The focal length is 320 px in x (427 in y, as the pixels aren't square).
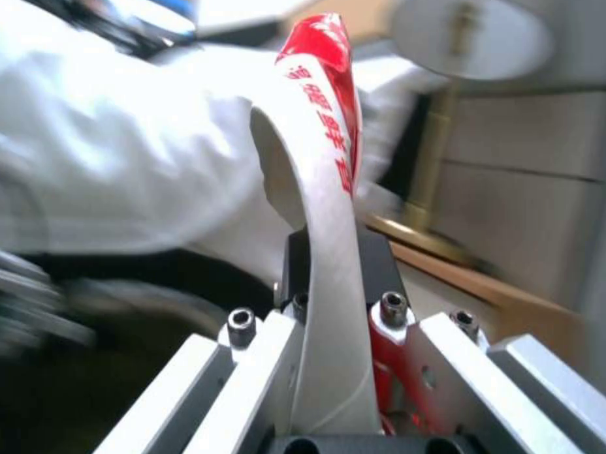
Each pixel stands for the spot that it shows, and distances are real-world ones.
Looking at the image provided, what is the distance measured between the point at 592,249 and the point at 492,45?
0.330 metres

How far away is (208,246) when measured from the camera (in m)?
0.554

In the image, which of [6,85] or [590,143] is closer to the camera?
[6,85]

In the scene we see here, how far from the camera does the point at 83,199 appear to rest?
405mm

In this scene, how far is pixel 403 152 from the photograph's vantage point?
0.815 metres

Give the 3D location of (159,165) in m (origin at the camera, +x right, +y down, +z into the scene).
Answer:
(-0.197, -0.063, 0.432)

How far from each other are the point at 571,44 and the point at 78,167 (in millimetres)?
830

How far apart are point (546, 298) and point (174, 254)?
664mm

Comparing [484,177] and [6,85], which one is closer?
[6,85]

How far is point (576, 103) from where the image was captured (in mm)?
566

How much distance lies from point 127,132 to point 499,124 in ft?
2.358

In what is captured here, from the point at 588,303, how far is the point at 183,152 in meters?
0.671

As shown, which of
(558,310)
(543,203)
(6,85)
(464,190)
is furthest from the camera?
(464,190)

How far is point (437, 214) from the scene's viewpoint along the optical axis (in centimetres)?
79.8

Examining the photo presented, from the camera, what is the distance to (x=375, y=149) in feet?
2.521

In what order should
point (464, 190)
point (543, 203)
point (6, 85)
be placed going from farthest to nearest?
point (464, 190) > point (543, 203) > point (6, 85)

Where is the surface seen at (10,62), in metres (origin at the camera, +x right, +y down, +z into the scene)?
(-0.328, -0.139, 0.352)

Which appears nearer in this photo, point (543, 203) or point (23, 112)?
point (23, 112)

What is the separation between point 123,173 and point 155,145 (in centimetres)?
5.0

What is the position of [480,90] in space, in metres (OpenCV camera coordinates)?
(0.418, -0.242, 0.738)

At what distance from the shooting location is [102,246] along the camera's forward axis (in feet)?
1.431

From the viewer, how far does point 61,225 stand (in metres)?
0.404

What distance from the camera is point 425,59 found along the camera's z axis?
728 millimetres
